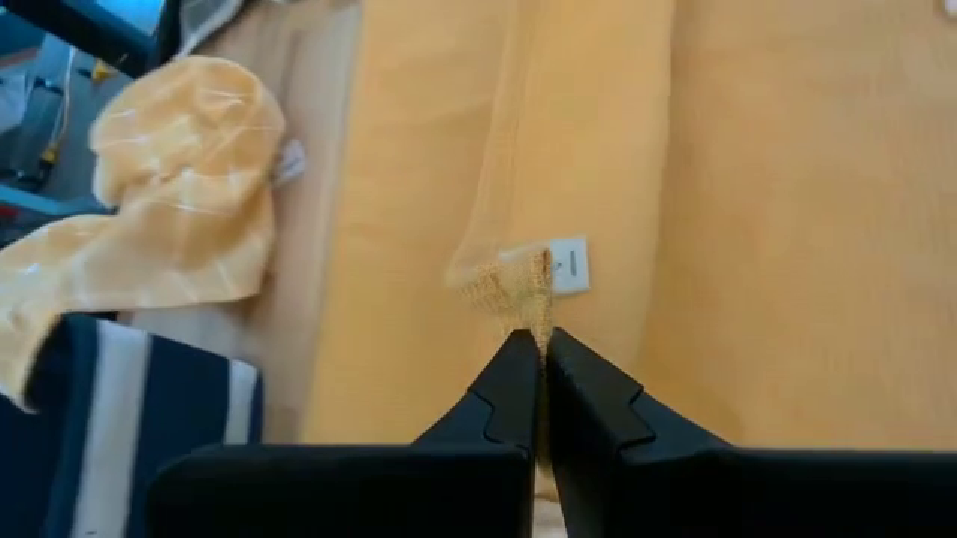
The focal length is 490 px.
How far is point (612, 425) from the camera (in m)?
0.064
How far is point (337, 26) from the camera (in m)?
0.432
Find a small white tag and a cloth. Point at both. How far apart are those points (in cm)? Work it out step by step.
Small white tag: pixel (290, 166), depth ~ 41.1 cm
Cloth: pixel (187, 132), depth ~ 37.0 cm
Difference in the image plane ~ 6.7 cm
Depth difference = 41.1 - 37.0 = 4.1 cm
Distance = sqrt(difference in the image plane**2 + depth difference**2) = sqrt(6.7**2 + 4.1**2) = 7.9 cm
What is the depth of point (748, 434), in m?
0.216
